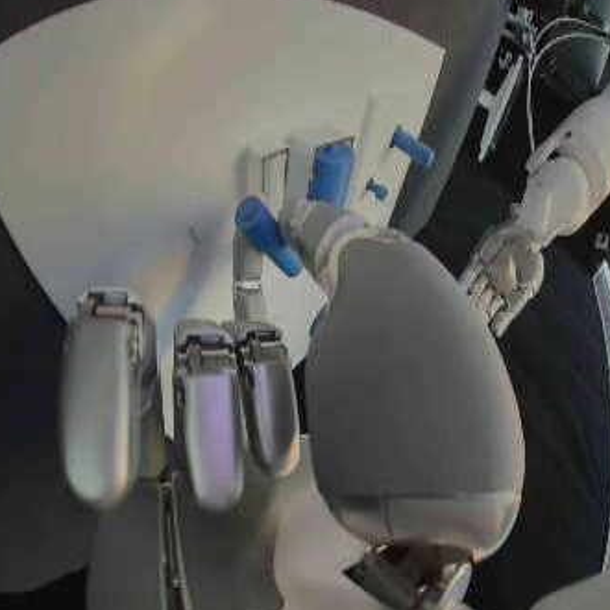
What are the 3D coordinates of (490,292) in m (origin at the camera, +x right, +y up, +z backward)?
(0.286, 0.013, -0.323)

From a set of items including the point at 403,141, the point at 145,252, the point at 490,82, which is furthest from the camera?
the point at 490,82

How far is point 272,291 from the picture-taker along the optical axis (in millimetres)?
217

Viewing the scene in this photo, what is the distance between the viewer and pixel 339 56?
0.123 m

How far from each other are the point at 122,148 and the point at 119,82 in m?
0.021

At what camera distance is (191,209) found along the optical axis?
0.375ft

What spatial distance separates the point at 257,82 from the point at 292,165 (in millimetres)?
44

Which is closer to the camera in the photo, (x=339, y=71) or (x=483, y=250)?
(x=339, y=71)

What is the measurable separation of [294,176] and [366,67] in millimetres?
91

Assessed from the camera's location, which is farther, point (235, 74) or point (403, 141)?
point (403, 141)

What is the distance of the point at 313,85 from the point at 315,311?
23.7 cm

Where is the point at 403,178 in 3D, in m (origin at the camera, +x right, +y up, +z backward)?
(0.143, 0.145, -0.325)

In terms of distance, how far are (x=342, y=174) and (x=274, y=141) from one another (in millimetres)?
45

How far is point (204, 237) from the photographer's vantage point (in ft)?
0.429

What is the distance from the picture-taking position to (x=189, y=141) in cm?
9.3

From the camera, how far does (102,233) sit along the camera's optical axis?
84 millimetres

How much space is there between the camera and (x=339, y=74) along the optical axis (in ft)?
0.434

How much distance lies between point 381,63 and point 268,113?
0.111m

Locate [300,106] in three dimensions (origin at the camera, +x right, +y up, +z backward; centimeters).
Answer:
(-0.2, 9.3, -12.7)

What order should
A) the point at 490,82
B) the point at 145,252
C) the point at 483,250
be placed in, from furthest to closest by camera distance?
the point at 490,82 > the point at 483,250 > the point at 145,252

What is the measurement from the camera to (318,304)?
330 mm

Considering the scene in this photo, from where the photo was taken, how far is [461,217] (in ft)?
4.699

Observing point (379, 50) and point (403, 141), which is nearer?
point (379, 50)
